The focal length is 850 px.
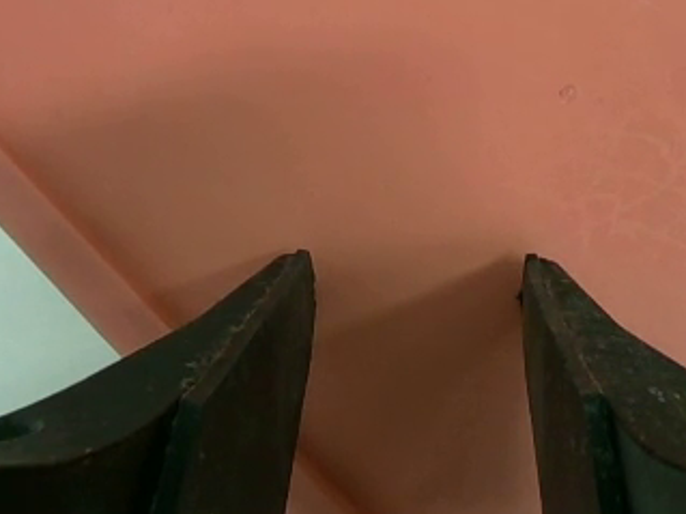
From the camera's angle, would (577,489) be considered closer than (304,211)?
Yes

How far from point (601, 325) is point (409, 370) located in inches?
2.06

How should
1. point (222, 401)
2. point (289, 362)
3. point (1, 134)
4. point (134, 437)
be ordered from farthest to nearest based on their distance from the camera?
point (1, 134)
point (289, 362)
point (222, 401)
point (134, 437)

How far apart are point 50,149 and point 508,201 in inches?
3.25

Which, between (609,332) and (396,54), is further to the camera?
(396,54)

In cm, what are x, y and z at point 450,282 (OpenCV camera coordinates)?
(1.9, 0.5, 15.0)

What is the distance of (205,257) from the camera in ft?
0.51

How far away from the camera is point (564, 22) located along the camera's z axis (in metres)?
0.14

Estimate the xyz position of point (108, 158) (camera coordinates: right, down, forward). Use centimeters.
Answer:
(-4.1, -1.8, 15.6)

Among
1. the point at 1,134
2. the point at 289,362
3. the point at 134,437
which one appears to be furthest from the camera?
the point at 1,134

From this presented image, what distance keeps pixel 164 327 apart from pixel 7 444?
0.08 metres

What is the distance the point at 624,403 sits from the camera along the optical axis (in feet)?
0.27

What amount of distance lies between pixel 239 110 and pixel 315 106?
0.01m

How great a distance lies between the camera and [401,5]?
14.7cm

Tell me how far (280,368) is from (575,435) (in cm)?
5.1

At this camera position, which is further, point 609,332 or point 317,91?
point 317,91

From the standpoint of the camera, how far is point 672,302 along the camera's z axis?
14.5 cm

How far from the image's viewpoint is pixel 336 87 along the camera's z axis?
0.15m

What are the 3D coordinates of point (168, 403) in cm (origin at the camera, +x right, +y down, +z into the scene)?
(-1.7, 1.4, 8.7)

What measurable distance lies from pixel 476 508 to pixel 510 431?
1.5 centimetres

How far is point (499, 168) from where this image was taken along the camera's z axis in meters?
0.15

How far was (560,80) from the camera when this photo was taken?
14.4 cm

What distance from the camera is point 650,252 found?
14.5 centimetres
